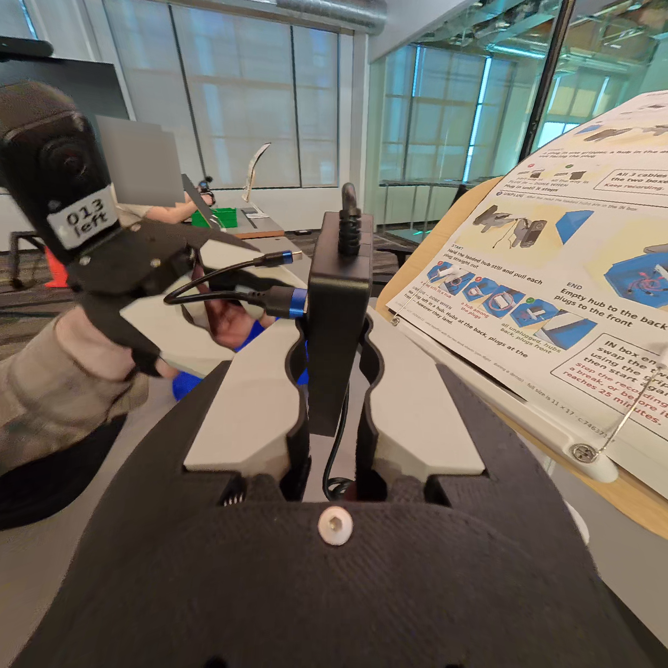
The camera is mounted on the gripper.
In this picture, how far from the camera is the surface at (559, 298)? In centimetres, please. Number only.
23.6

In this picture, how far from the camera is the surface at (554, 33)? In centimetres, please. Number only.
118.1

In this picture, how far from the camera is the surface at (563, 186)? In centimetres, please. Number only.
28.2

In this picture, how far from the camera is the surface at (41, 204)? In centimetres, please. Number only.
14.6

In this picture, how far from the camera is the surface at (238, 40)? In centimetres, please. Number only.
380.5

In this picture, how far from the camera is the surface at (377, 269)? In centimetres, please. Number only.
343.1

